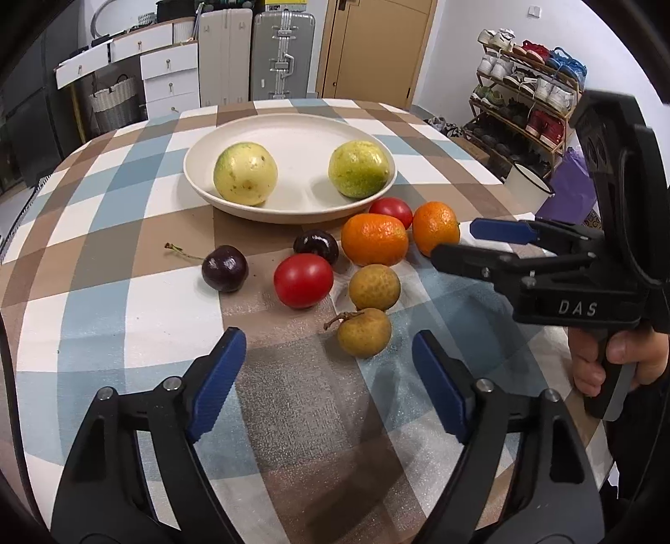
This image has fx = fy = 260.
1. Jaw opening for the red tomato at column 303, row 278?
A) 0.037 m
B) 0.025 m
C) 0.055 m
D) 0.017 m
A)
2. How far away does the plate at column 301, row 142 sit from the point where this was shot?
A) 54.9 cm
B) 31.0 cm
B)
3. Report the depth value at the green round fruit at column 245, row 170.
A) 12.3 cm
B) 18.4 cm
B)
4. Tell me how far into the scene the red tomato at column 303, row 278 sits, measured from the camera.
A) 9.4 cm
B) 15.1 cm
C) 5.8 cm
B)
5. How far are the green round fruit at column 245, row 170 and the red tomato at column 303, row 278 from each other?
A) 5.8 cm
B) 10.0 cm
B)
